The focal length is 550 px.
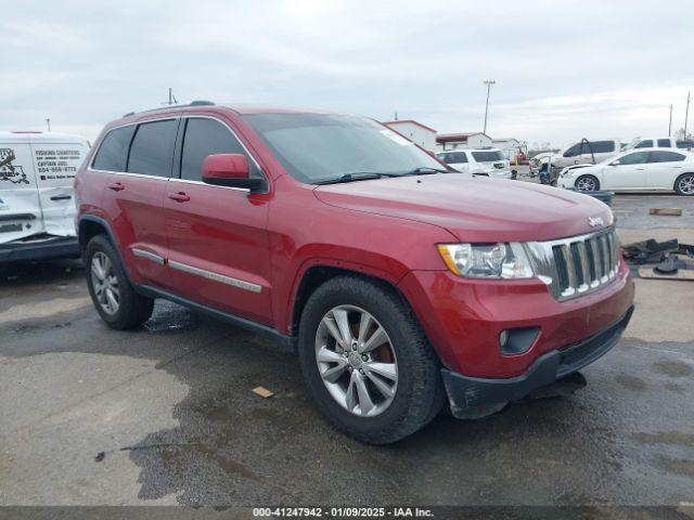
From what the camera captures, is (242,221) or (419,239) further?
(242,221)

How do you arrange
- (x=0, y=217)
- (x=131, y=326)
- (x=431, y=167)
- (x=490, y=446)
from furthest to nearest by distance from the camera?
(x=0, y=217), (x=131, y=326), (x=431, y=167), (x=490, y=446)

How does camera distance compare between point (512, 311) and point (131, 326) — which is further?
point (131, 326)

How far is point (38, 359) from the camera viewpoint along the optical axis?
173 inches

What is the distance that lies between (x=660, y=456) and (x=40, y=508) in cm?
300

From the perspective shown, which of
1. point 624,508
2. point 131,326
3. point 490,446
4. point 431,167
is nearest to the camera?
point 624,508

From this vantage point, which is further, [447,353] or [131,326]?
[131,326]

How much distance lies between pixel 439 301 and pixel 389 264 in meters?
0.30

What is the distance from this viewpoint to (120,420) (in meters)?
3.31

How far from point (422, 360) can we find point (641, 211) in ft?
41.2

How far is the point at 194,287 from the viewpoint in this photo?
3.86 m

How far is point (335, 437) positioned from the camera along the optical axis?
3.06 meters

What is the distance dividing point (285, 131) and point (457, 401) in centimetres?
206

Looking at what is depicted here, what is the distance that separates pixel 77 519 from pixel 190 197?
2.06 m

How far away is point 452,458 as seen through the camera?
9.31ft

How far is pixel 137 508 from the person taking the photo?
2496 mm

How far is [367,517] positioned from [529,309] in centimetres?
117

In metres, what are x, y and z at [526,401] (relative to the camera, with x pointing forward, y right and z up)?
(3.36, 1.09, -0.86)

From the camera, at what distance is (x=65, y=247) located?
7.04 metres

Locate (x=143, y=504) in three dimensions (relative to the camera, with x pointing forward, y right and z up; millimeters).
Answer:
(2527, -929, -1117)

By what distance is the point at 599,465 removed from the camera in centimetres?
275

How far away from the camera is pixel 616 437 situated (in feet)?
9.83

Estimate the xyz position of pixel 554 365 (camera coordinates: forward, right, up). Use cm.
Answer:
(256, 96, -49)
